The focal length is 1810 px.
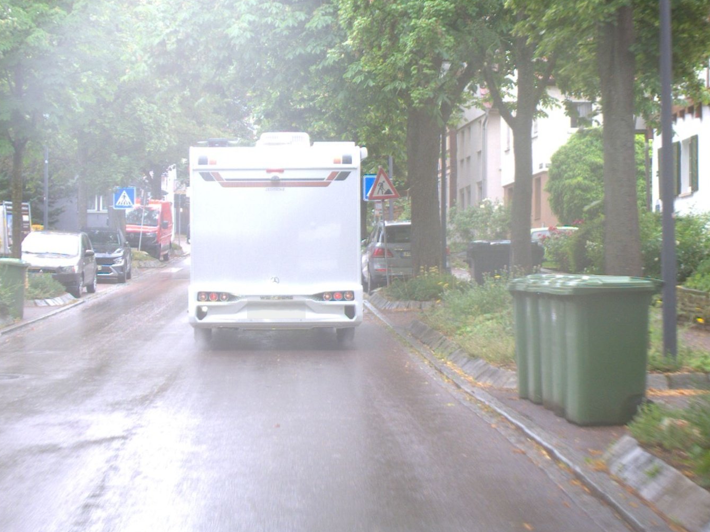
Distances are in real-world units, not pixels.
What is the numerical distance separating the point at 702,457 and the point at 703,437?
111mm

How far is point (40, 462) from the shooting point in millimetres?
11972

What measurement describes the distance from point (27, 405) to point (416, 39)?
13.1 m

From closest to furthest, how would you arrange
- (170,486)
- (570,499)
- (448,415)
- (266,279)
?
(570,499), (170,486), (448,415), (266,279)

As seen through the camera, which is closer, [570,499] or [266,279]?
[570,499]

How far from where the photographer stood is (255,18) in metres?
32.9

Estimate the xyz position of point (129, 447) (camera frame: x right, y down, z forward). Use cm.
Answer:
(-160, 128, 1275)

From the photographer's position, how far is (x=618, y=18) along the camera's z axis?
17.3m

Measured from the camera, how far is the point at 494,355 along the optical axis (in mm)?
18769

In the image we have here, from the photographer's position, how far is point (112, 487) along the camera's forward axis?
35.2ft

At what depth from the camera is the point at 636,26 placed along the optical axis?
58.0 feet

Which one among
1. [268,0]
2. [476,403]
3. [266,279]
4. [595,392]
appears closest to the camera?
[595,392]

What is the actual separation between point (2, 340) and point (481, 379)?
9539mm

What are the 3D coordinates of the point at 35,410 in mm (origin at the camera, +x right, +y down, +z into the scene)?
(-2777, 1254, 15627)

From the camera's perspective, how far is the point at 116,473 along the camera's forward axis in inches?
445

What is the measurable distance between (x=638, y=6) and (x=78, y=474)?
327 inches

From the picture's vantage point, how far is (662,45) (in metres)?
17.7

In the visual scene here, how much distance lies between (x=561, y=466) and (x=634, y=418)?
178 centimetres

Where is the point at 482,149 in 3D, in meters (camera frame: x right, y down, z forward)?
(5.08, -4.61, 72.21)

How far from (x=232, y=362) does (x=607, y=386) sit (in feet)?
28.5

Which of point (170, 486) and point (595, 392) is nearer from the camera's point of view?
point (170, 486)

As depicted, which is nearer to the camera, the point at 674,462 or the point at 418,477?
the point at 674,462

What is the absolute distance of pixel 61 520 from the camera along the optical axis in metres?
9.55
